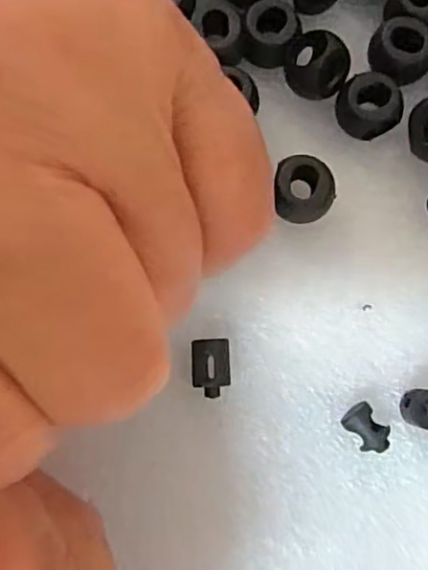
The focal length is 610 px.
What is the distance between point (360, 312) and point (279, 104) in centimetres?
6.3

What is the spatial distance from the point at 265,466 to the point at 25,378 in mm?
98

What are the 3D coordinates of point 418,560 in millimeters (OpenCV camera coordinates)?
(52, 70, 154)

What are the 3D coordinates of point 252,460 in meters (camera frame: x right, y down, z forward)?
(0.010, 0.046, 0.159)

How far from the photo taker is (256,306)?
0.165 meters

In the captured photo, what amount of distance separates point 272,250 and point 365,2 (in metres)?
0.079

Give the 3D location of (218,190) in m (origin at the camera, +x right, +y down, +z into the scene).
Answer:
(0.001, -0.015, 0.096)

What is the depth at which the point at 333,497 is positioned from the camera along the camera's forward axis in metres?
0.158

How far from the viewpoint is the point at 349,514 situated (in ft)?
0.516

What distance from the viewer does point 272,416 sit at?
0.527 ft

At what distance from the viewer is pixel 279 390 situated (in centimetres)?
16.2

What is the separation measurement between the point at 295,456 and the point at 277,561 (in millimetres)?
26

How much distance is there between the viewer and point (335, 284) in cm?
16.7

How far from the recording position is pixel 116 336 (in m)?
0.079

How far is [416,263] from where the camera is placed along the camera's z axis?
0.547 ft

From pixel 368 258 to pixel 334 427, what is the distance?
1.84 inches

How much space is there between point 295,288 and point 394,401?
0.132 ft

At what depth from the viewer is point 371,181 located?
0.170 m
